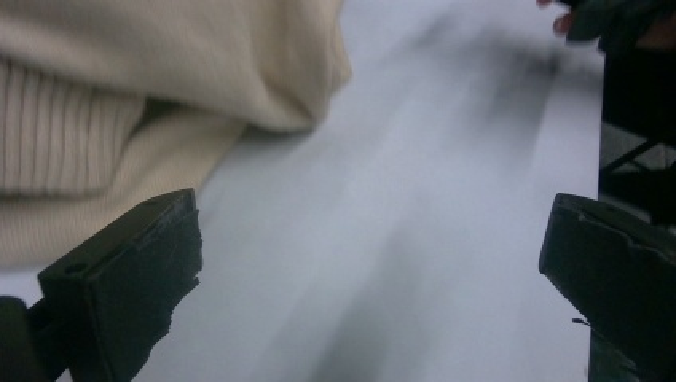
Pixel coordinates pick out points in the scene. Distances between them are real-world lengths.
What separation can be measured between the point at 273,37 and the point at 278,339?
130 millimetres

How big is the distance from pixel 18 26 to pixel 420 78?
22.4 cm

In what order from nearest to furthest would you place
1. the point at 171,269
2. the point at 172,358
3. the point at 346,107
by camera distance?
the point at 171,269 < the point at 172,358 < the point at 346,107

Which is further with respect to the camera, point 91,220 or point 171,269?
point 91,220

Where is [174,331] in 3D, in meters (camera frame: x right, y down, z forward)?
(-0.064, 0.055, 0.134)

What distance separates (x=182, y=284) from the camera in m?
0.079

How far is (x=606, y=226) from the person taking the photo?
71 mm

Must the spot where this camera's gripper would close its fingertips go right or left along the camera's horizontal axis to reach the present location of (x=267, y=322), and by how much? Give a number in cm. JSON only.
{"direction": "left", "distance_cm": 3.9}

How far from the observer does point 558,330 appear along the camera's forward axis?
0.542 ft

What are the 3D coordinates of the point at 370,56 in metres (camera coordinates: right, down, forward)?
(0.025, -0.103, 0.262)

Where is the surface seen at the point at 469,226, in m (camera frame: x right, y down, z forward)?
(0.072, 0.019, 0.190)

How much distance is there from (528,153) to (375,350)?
6.77 inches

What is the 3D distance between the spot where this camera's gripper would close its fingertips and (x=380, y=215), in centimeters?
7.0

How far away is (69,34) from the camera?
4.17 inches

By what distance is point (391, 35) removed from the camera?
0.284 m

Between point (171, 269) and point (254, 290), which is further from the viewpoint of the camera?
point (254, 290)

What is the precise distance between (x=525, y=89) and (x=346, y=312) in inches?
9.31

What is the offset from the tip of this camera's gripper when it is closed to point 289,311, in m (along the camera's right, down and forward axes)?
(-0.030, 0.043, 0.033)

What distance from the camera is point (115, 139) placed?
5.31 inches

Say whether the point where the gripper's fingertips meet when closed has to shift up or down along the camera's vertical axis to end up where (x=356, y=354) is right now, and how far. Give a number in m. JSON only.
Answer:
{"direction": "down", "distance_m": 0.060}

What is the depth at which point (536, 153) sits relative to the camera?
0.235m

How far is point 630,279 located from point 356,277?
0.108 m

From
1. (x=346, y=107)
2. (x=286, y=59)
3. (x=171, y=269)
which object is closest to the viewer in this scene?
(x=171, y=269)

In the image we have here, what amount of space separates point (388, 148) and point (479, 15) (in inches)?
8.64

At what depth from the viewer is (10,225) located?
131mm

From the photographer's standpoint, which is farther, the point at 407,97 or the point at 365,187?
the point at 407,97

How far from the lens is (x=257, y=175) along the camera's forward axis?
182 mm
